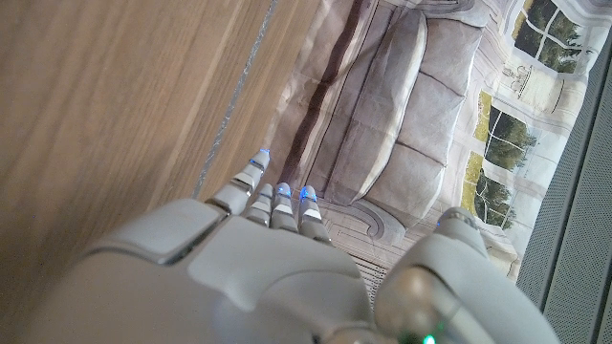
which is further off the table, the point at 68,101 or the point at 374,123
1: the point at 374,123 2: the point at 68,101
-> 1
